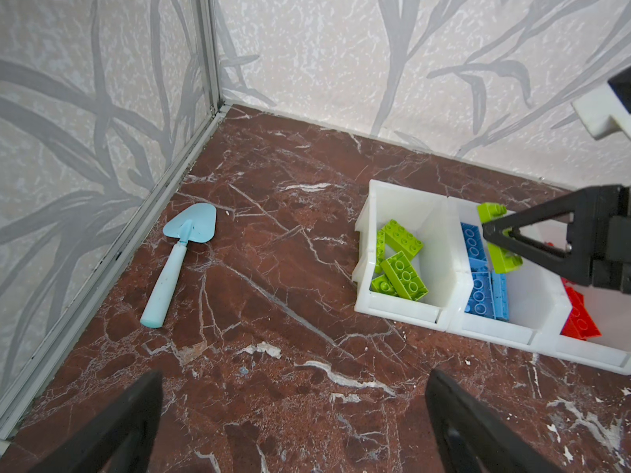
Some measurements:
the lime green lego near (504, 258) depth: 26.8cm
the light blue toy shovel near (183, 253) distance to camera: 35.0cm
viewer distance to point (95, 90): 32.4cm
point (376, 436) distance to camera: 30.5cm
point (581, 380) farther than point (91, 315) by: 7.7cm
